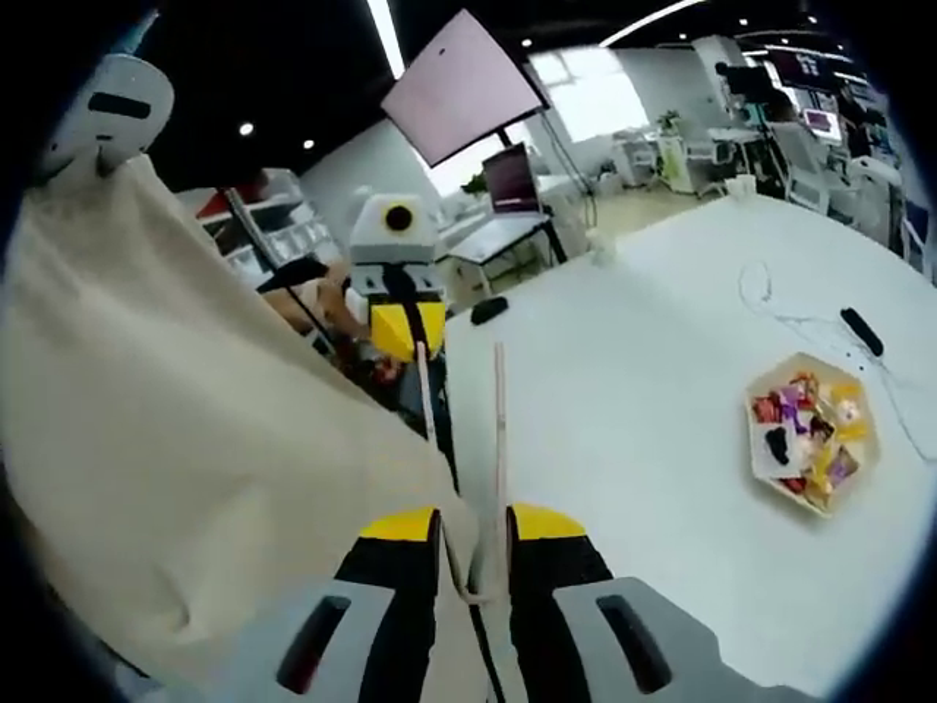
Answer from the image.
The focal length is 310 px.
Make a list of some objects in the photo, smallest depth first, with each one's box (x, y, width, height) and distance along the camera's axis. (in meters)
- computer monitor: [483, 144, 57, 70]; 0.884 m
- green potted plant: [461, 171, 27, 27]; 2.610 m
- white office chair: [612, 135, 47, 51]; 3.365 m

